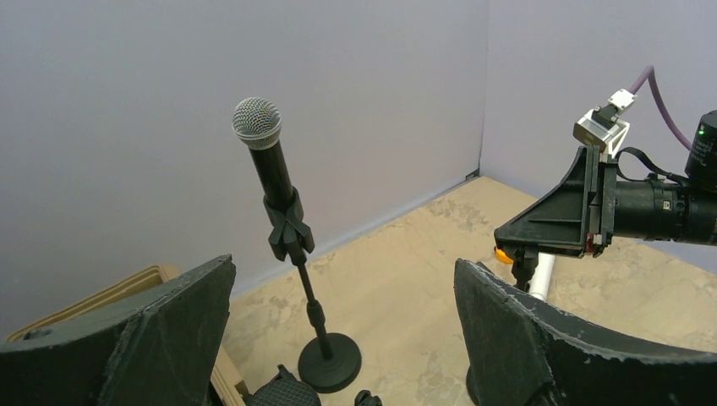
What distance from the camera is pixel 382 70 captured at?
0.796m

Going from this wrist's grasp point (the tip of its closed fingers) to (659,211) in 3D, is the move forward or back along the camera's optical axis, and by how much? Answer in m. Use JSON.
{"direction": "forward", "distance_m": 0.176}

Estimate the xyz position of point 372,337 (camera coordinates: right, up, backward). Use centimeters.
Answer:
(1.5, -24.0, -66.6)

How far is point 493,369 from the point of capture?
102 millimetres

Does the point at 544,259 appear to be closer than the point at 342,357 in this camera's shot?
No

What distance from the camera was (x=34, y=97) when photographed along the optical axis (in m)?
0.507

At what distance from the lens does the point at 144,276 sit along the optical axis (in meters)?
0.619

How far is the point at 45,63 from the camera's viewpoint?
49.8cm

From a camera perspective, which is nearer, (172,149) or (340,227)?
(172,149)

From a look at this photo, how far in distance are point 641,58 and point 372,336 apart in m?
0.725

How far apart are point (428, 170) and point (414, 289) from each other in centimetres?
38.1

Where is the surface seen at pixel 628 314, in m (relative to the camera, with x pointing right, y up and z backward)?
(0.469, -0.191, -0.636)

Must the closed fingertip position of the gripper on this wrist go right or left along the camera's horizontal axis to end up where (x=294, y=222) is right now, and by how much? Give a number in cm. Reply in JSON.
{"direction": "left", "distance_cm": 7.7}

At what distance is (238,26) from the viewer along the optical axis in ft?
1.989

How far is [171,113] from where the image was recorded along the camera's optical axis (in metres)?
0.607

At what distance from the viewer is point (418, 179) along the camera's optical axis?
1001 millimetres

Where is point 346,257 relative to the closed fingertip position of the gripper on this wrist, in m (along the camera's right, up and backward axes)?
(-0.035, -0.098, -0.718)

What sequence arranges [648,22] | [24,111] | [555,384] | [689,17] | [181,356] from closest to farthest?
[555,384] < [181,356] < [24,111] < [689,17] < [648,22]

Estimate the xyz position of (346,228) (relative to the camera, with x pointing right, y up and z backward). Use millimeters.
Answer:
(-46, -58, -932)

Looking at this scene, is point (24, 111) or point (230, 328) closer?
point (24, 111)

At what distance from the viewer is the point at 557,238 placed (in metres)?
0.352

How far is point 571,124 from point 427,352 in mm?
617

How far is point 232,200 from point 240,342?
27.6 centimetres

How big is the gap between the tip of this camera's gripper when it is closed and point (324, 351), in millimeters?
507

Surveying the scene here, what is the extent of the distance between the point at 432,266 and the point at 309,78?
470 mm

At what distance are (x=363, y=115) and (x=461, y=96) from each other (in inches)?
12.17

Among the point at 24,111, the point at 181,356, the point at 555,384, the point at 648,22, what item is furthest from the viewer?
the point at 648,22
